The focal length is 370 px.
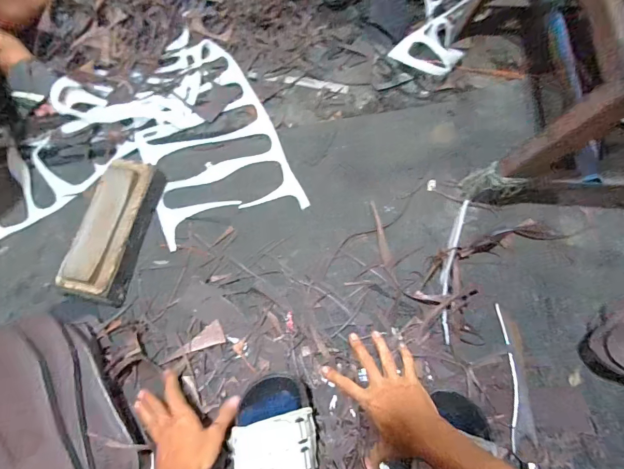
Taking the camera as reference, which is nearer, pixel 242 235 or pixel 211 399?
pixel 211 399

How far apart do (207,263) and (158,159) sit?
231 mm

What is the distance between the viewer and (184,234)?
25.27 inches

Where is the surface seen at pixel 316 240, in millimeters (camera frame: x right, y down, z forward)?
(9, 11, 634)

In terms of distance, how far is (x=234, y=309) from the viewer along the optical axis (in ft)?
1.941

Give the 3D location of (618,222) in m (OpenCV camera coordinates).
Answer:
(0.535, -0.021, 0.638)

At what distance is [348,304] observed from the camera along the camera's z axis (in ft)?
1.931

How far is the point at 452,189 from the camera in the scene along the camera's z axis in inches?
26.24

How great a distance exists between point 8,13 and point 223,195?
54.2 cm

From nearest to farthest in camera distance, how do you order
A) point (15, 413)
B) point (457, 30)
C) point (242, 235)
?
point (15, 413)
point (242, 235)
point (457, 30)

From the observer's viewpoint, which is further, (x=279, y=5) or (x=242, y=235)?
(x=279, y=5)

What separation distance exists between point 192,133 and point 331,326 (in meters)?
0.461

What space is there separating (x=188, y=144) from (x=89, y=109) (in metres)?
0.218

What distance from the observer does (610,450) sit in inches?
20.10

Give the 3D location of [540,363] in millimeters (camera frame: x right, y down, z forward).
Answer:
(347, 195, 554)

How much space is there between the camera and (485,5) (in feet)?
2.515

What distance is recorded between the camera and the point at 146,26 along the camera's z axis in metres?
0.795

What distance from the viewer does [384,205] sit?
2.149 ft

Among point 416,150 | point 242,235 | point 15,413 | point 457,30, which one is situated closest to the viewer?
point 15,413

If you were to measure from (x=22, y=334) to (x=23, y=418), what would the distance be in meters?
0.105

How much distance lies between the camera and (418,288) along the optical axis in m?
0.598

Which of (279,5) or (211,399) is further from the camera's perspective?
(279,5)

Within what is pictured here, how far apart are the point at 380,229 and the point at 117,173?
45.3cm
